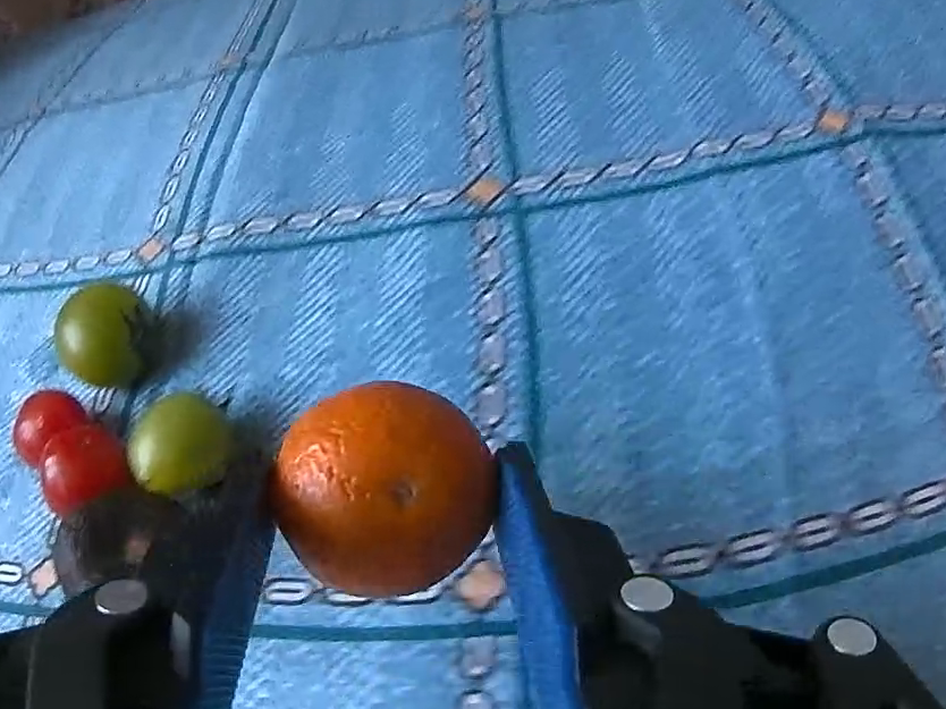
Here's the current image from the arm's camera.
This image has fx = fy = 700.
Q: Which side of the dark fruit at 108,541 is the orange at 386,490 not on, right or left?
A: left
Q: With left and right reversed by mistake, which of the orange at 386,490 or the dark fruit at 108,541 would be picked as 'the one on the right'?
A: the dark fruit
